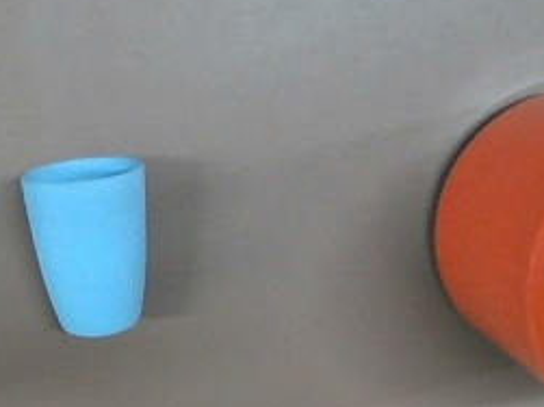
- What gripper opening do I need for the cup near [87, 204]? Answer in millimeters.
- 71 mm
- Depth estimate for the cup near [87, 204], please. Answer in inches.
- 20.3 in
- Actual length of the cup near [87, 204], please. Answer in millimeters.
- 121 mm
